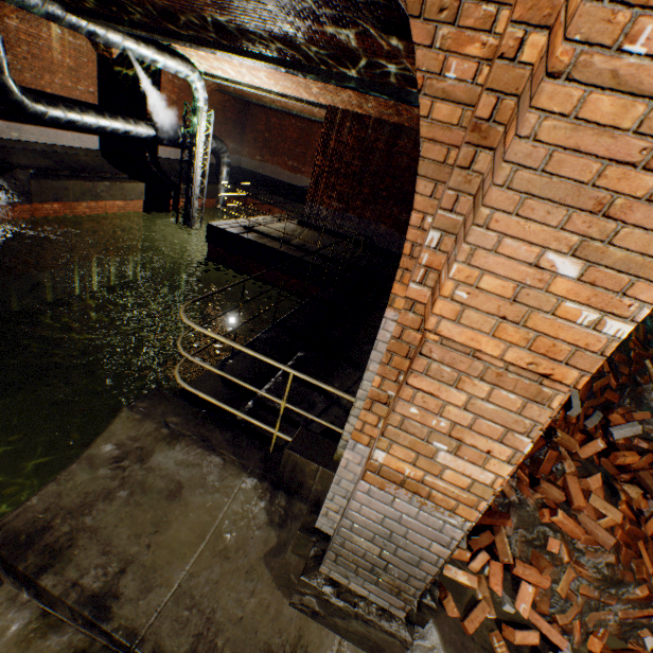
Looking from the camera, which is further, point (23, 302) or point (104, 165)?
point (104, 165)

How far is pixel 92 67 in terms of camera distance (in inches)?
500

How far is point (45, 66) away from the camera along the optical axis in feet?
37.4

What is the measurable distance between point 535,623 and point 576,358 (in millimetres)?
3114

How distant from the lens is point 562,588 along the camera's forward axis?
3227mm

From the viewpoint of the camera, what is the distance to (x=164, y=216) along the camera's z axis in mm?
15811

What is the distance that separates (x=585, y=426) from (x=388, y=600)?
3341 mm

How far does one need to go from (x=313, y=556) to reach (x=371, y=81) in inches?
285

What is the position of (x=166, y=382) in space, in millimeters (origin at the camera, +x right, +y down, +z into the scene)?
(-5418, 1879, 11612)

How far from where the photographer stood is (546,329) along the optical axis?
4.59 ft

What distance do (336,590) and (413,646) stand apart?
0.78 m

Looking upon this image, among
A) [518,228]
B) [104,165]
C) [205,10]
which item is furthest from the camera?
[104,165]

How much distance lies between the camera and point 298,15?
4.97 meters

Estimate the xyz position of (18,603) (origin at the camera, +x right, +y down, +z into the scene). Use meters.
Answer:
(-2.30, 2.07, 2.59)

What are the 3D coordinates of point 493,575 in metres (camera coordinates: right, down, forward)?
(1.59, 2.36, 3.25)

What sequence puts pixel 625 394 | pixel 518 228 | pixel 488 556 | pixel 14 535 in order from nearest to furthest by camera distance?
pixel 518 228 < pixel 14 535 < pixel 488 556 < pixel 625 394

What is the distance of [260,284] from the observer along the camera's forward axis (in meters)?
11.6

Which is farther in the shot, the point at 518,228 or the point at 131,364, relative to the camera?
the point at 131,364

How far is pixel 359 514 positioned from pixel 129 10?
9.85 meters

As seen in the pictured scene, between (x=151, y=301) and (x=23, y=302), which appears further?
(x=151, y=301)

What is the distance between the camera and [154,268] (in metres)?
16.5

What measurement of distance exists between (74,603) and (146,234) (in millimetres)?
15562

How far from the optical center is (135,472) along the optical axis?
3.16 meters
